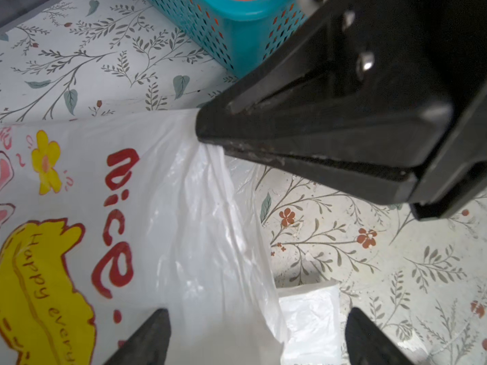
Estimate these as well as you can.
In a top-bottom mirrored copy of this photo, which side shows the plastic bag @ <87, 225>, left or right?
left
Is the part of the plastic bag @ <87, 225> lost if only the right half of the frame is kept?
yes
